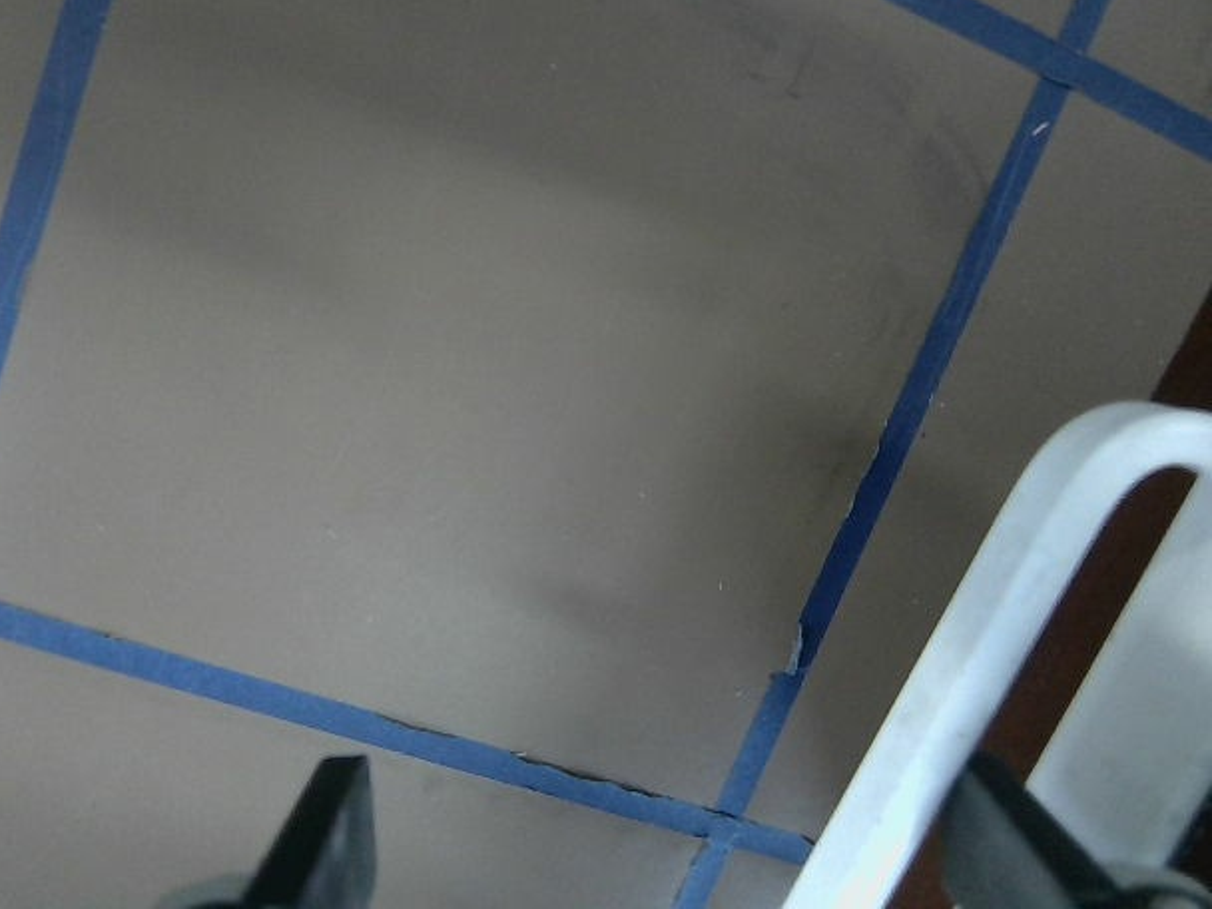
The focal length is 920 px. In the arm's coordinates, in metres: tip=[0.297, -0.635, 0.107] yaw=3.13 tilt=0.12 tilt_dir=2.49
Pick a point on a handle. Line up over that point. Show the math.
Handle: at (993, 652)
Spot straight below the gripper: (584, 574)
Offset right in the picture ~ 0.045 m
Offset up in the picture ~ 0.032 m, ignoring height (the point only appears below the landing spot because of the viewpoint)
Picture right, in the arm's axes = (cos(yaw), sin(yaw)) = (cos(3.13), sin(3.13)) = (-1.000, 0.012)
Picture up, in the arm's axes = (-sin(yaw), cos(yaw)) = (-0.012, -1.000)
Move = offset right * picture right + offset up * picture up = 0.045 * (-1.000, 0.012) + 0.032 * (-0.012, -1.000) = (-0.045, -0.031) m
New position = tip + move = (0.297, -0.635) + (-0.045, -0.031) = (0.252, -0.666) m
Distance to move = sqrt((-0.045)**2 + (-0.031)**2) = 0.055 m
Already lined up (within 0.02 m)? 0.055 >= 0.02, so no
